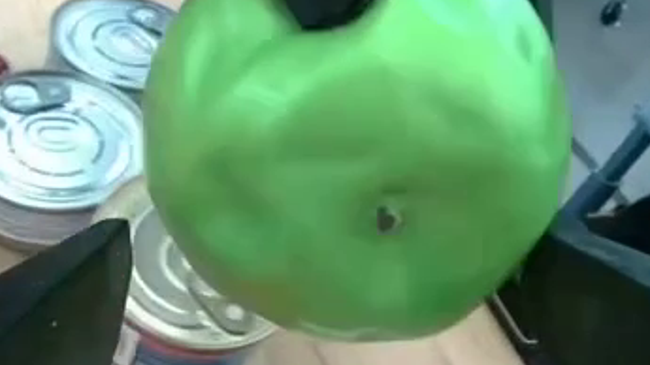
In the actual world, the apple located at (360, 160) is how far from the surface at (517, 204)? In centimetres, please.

2.4

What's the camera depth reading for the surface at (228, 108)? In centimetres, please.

8.5

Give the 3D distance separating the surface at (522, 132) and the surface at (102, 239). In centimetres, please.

6.4

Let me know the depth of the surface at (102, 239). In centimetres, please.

9.2

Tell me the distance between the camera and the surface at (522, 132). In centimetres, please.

8.7

